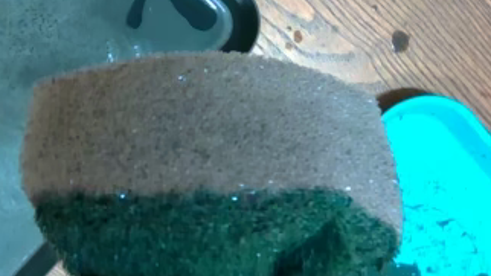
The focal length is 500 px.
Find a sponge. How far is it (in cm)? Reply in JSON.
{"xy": [212, 188], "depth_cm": 6.3}
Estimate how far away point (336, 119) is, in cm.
7.4
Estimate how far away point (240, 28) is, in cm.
30.7
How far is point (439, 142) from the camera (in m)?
0.349
